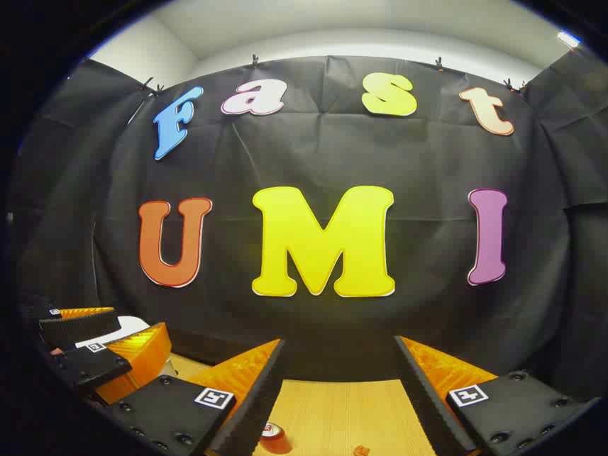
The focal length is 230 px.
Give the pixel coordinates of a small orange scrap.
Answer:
(362, 450)

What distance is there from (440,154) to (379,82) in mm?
393

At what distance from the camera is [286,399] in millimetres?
473

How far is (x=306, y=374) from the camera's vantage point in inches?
21.85

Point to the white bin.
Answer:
[128, 325]

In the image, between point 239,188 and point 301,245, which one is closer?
point 301,245

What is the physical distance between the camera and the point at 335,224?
21.48 inches

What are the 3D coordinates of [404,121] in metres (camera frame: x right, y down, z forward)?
(0.299, -0.390, 0.594)

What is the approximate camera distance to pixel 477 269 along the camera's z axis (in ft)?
1.548

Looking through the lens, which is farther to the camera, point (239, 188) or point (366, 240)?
point (239, 188)

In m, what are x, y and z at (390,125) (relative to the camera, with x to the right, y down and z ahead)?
(0.251, -0.365, 0.595)

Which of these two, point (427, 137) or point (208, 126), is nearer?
point (427, 137)

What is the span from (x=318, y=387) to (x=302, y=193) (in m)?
0.659

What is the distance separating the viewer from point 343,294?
0.522 m

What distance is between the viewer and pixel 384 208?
0.535 metres

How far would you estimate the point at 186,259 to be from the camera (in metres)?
0.605

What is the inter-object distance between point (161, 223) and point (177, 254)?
0.133 metres

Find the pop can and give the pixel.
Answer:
(274, 436)

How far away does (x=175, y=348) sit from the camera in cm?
61.4

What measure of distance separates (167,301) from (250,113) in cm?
72.8
